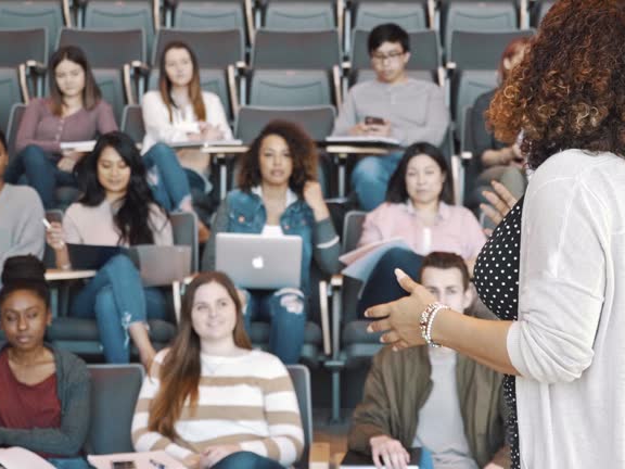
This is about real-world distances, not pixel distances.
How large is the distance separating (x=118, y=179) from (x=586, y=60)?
3106mm

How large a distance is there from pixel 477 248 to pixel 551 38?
2.72 metres

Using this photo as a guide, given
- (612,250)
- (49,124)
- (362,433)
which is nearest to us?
(612,250)

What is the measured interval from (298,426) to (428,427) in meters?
0.37

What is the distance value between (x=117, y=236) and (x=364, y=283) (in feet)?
3.12

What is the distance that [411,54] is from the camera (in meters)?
6.07

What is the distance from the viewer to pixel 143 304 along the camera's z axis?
4.00 metres

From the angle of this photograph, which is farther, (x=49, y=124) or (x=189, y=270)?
(x=49, y=124)

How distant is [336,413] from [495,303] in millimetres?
2544

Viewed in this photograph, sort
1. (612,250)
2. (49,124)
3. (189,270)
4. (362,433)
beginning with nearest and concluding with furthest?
(612,250), (362,433), (189,270), (49,124)

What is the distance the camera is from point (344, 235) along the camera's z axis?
14.6 ft

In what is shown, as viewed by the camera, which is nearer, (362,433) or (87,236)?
(362,433)

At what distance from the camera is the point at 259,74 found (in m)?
5.78

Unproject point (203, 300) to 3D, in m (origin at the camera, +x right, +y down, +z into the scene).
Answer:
(-0.31, 0.19, 3.43)

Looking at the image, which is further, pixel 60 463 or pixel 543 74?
pixel 60 463

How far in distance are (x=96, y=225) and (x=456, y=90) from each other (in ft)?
6.92

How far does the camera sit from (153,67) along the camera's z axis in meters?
5.88

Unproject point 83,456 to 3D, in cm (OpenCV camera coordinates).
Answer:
(-65, 63, 339)

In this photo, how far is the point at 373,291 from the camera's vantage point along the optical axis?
12.9 feet

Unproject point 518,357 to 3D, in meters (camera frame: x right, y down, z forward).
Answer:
(0.26, 0.16, 1.51)

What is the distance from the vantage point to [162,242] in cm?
434

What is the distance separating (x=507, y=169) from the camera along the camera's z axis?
4259mm

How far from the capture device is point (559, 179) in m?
1.50
